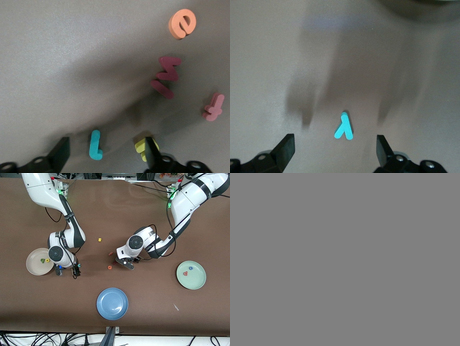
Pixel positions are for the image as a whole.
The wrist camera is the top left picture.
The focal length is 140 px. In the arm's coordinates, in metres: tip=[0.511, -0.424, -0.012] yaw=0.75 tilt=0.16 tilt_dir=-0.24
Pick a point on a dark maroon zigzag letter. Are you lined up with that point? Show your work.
Dark maroon zigzag letter: at (166, 76)
Where the gripper would land: (107, 140)
Offset right in the picture: about 0.064 m
Offset up in the picture: about 0.074 m
Picture right, in the arm's axes = (cos(yaw), sin(yaw)) = (cos(0.75), sin(0.75)) = (0.732, 0.682)
Picture up, in the arm's axes = (-sin(yaw), cos(yaw)) = (-0.682, 0.732)
Move = offset right * picture right + offset up * picture up = 0.064 * (0.732, 0.682) + 0.074 * (-0.682, 0.732) = (-0.004, 0.098) m
Target = tip + move = (0.511, -0.424) + (-0.004, 0.098) = (0.507, -0.326) m
Length of the move = sqrt((-0.004)^2 + 0.098^2) = 0.098 m
Lined up (within 0.02 m)? 0.098 >= 0.02, so no
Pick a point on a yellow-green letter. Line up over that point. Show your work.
Yellow-green letter: at (142, 147)
Where the gripper would land: (107, 140)
Offset right in the picture: about 0.039 m
Offset up in the picture: about -0.005 m
Picture right, in the arm's axes = (cos(yaw), sin(yaw)) = (cos(0.75), sin(0.75)) = (0.732, 0.682)
Picture up, in the arm's axes = (-sin(yaw), cos(yaw)) = (-0.682, 0.732)
Move = offset right * picture right + offset up * picture up = 0.039 * (0.732, 0.682) + (-0.005) * (-0.682, 0.732) = (0.032, 0.023) m
Target = tip + move = (0.511, -0.424) + (0.032, 0.023) = (0.543, -0.401) m
Length of the move = sqrt(0.032^2 + 0.023^2) = 0.039 m
Already lined up (within 0.02 m)? 0.039 >= 0.02, so no
